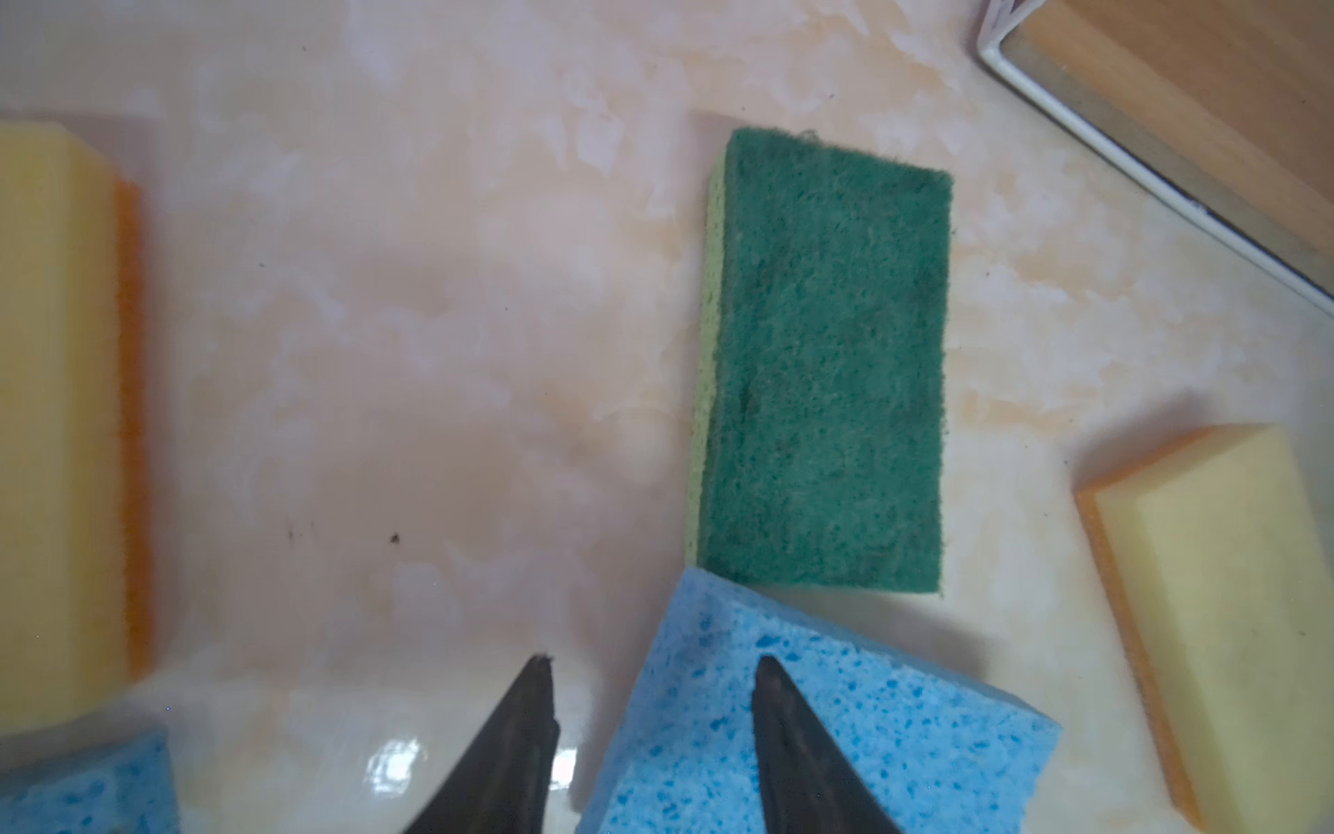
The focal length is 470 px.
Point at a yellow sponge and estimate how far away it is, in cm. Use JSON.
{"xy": [94, 363], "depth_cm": 10.0}
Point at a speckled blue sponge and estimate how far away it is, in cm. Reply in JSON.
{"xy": [947, 745], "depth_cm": 12.3}
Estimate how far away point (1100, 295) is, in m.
0.173
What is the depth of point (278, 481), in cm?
12.0
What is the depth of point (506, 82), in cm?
13.8
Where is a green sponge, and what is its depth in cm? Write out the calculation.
Pixel: (813, 502)
Edge pixels: (811, 584), (834, 147)
Apparent size = √((834 - 811)² + (584 - 147)²) = 438 px
Actual size ≈ 11.3 cm
Depth = focal length · actual size / apparent size = 470 · 11.3 / 438 = 12.1 cm
